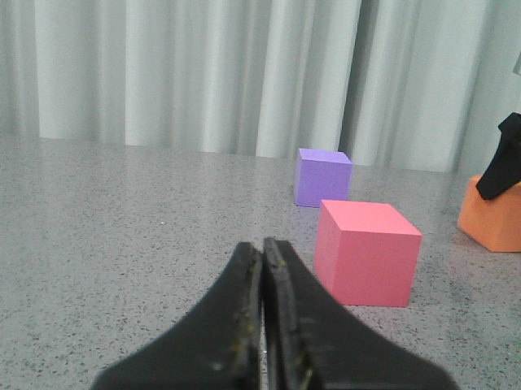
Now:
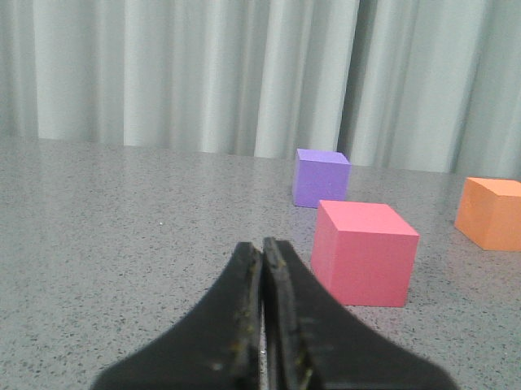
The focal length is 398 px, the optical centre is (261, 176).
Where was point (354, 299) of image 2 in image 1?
[356, 299]
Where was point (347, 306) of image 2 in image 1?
[349, 306]
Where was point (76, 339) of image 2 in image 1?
[78, 338]
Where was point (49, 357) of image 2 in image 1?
[51, 356]
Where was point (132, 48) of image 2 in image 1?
[133, 47]
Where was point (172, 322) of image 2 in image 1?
[173, 322]
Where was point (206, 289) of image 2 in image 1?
[207, 289]
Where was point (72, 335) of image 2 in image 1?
[74, 334]
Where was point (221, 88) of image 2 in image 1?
[223, 87]
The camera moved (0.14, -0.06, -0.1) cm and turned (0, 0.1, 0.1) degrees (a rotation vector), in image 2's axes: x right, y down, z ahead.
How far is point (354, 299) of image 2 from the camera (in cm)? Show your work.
In image 1: (356, 299)
Lens distortion: small
Without the rotation = (356, 299) rotated by (0, -0.1, -0.1) degrees = (355, 299)
Disparity in x = 355 - 354 = 1 px, too small to triangulate
Depth by eye ≈ 29.9 cm
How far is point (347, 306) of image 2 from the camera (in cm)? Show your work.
In image 1: (349, 306)
Lens distortion: small
Without the rotation = (349, 306) rotated by (0, -0.1, -0.1) degrees = (348, 306)
Disparity in x = 348 - 347 = 1 px, too small to triangulate
Depth by eye ≈ 29.7 cm
